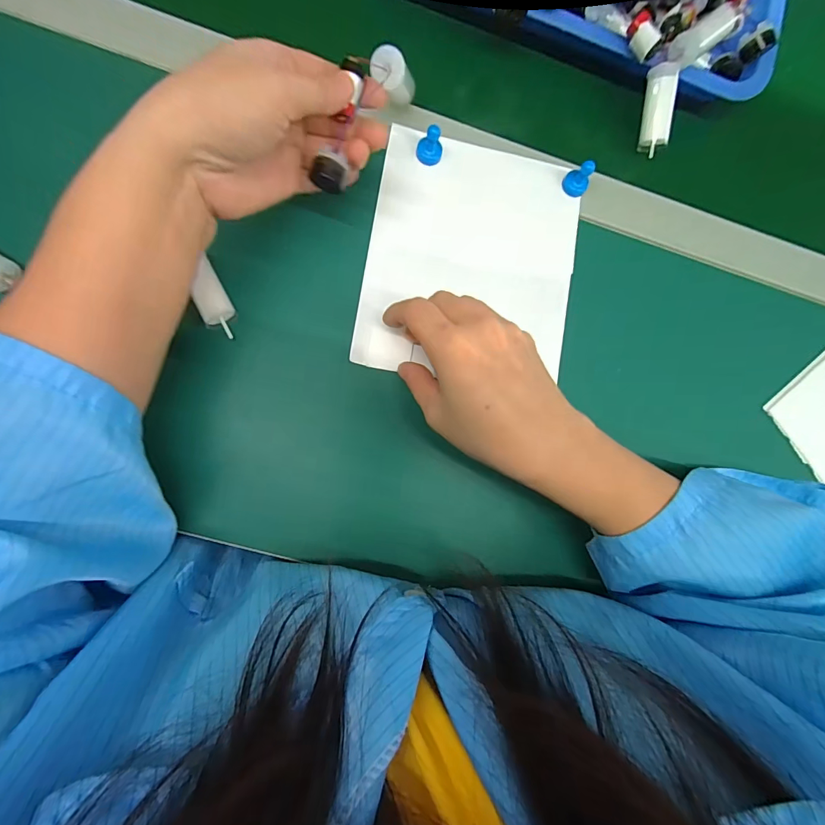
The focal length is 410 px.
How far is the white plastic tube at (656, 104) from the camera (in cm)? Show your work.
Endpoints: (665, 61), (651, 158)
True size ≈ 7.4 cm
Size in the image = sqrt((665 - 651)^2 + (158 - 61)^2) = 98 px
Distance from the camera = focal length * true size / size in the image = 410 * 7.4 / 98 = 31.0 cm
